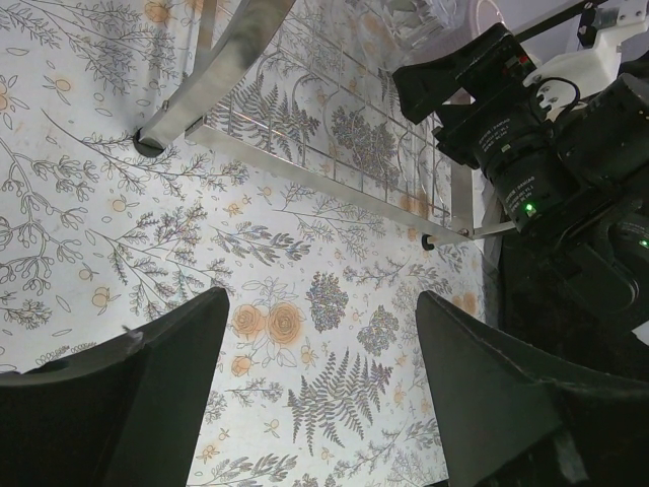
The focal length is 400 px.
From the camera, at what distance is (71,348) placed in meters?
0.258

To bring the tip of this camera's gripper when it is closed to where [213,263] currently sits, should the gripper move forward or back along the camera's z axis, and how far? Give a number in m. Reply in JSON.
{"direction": "forward", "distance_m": 0.184}

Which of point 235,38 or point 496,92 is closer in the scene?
point 235,38

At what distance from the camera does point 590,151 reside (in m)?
0.259

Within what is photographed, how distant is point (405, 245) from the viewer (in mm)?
521

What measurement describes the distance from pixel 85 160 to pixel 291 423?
28.0cm

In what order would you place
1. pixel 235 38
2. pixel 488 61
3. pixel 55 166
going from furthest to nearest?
pixel 488 61, pixel 55 166, pixel 235 38

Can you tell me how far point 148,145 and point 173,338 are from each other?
0.808 feet

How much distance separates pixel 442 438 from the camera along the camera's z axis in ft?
0.385

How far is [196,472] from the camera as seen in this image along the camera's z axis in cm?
30.3

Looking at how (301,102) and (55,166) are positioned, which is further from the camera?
(301,102)

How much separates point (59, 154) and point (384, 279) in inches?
13.75

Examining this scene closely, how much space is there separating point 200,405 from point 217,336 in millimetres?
25

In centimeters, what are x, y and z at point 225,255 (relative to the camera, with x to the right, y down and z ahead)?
(-8.8, 0.5, 34.2)

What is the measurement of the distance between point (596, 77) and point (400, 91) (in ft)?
0.523

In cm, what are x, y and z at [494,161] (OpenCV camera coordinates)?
(13.7, -7.1, 32.0)

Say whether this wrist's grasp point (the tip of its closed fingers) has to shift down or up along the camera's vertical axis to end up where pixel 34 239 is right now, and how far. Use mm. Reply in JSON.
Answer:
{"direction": "up", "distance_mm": 24}

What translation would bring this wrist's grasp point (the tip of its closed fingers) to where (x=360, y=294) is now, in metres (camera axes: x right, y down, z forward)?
(0.042, 0.034, 0.302)

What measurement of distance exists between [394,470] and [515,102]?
0.410 meters

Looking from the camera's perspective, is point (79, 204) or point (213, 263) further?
point (213, 263)

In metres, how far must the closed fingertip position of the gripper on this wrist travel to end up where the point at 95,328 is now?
0.199

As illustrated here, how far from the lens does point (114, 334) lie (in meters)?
0.276

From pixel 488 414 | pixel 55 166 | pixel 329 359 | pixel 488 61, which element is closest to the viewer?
pixel 488 414

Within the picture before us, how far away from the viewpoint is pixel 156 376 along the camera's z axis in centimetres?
9.0

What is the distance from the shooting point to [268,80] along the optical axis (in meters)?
0.396

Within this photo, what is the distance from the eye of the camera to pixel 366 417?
435 millimetres

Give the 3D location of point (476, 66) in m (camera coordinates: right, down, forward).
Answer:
(0.120, -0.146, 0.312)
